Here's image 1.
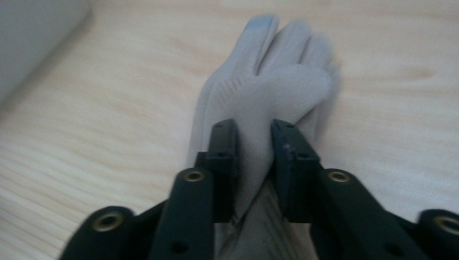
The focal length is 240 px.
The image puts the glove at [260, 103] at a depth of 102mm.
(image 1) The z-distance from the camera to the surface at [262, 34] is 142mm.
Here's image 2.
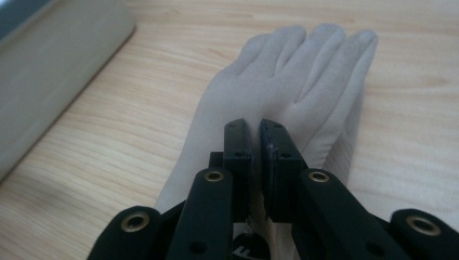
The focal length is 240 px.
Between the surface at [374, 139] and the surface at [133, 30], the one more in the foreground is the surface at [374, 139].
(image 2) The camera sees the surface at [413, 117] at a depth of 154mm.
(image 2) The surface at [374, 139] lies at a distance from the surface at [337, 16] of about 133mm.
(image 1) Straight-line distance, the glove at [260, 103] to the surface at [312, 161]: 40mm.
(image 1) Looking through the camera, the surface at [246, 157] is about 93mm away.
